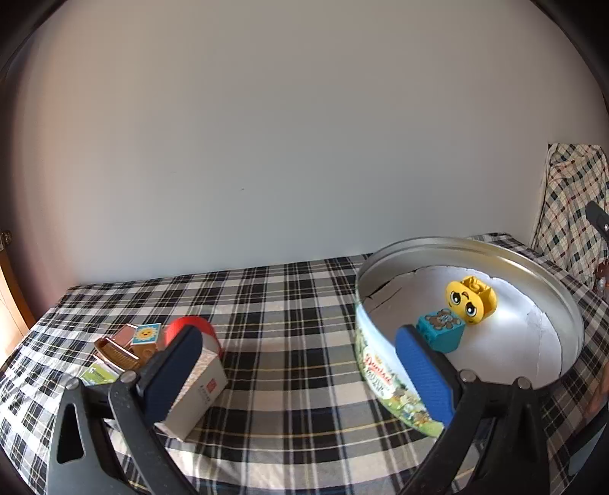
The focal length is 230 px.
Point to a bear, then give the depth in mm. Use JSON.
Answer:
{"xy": [442, 330], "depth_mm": 163}

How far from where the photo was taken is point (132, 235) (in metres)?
0.36

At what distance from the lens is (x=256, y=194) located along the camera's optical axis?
35.5cm

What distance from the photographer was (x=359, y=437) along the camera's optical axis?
127 millimetres

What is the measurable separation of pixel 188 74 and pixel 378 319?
452 millimetres

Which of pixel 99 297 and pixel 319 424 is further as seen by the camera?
pixel 99 297

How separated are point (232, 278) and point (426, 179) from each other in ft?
1.26

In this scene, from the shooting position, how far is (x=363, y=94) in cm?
29.2

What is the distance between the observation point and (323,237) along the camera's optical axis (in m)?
0.39

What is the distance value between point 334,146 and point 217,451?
399mm

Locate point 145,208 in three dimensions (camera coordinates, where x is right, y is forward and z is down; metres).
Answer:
(-0.272, 0.344, -0.094)

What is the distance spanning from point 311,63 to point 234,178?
8.99 inches

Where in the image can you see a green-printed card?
[100, 374]

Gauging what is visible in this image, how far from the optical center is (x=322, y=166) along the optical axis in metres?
0.34

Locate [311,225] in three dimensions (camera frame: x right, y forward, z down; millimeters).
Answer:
(23, 382, -58)

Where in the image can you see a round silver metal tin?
(563, 305)

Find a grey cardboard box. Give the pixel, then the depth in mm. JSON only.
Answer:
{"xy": [198, 396], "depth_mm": 144}

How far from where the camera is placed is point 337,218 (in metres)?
0.38

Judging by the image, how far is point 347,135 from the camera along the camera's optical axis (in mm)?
323

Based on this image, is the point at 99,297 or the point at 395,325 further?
the point at 99,297

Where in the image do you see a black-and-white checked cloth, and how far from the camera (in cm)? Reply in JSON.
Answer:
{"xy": [289, 305], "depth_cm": 29.1}

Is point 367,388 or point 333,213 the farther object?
point 333,213
